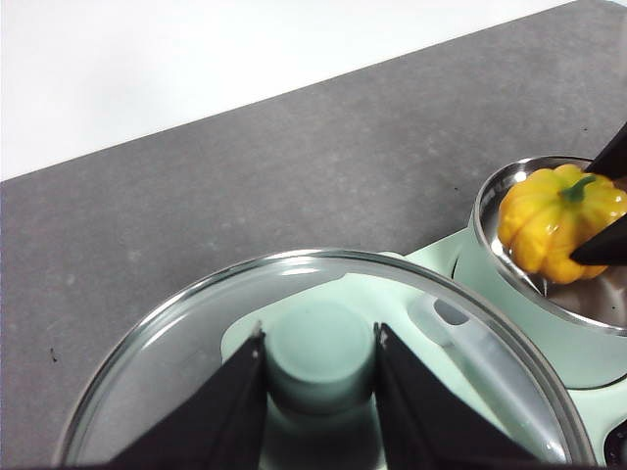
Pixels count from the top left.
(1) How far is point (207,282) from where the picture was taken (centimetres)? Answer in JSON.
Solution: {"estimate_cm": 18.3}
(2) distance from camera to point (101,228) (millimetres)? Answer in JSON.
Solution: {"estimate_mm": 496}
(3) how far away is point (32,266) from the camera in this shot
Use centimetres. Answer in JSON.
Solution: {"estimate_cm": 46.3}
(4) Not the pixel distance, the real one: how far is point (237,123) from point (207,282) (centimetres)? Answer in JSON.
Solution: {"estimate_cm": 47.3}
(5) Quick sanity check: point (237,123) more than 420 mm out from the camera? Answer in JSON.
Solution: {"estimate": true}
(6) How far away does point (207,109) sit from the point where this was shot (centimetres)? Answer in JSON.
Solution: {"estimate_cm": 62.2}
